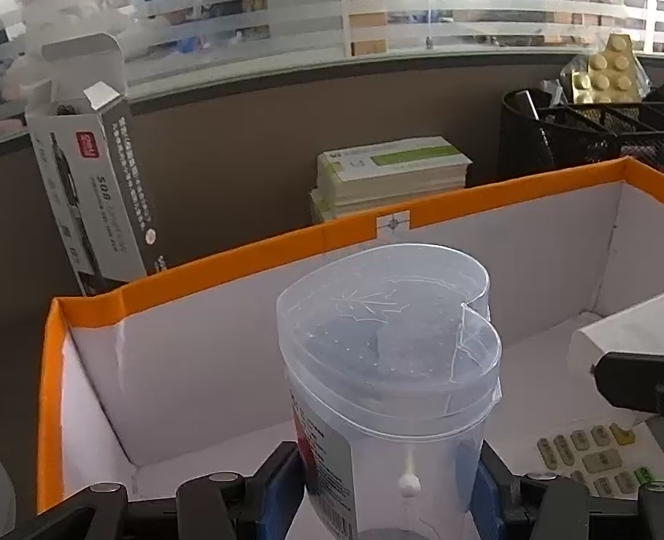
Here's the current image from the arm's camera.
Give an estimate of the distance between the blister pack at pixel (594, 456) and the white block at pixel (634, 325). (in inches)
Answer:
2.5in
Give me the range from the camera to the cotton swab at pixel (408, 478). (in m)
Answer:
0.102m
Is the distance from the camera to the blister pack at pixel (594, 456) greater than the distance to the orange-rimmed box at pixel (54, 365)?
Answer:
yes
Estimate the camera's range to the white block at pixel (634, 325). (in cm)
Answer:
17.7cm
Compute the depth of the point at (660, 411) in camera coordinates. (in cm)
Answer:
13.3cm
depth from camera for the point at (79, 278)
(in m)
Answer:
0.355m
